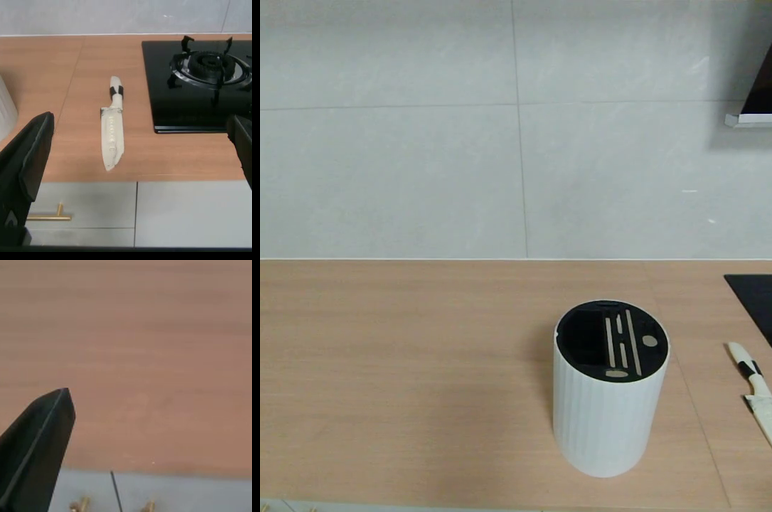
**Checking: how far is the spot at (169, 411) from my camera right now?**
roughly 0.459m

**Checking: how far is the spot at (88, 297) from my camera right now?**
roughly 0.705m

**Checking: how far is the spot at (79, 391) from my camera right now?**
roughly 0.504m

**Checking: how far is the spot at (228, 334) from my camera right now?**
roughly 0.579m

**Checking: how far is the spot at (89, 403) from my camera right now?**
roughly 0.485m

**Checking: how far is the spot at (160, 327) from my camera right now?**
roughly 0.609m

**Please report the distance between the lens and the spot at (14, 370).**
roughly 0.555m

**how far the spot at (169, 411) from the spot at (89, 403)**
roughly 0.097m

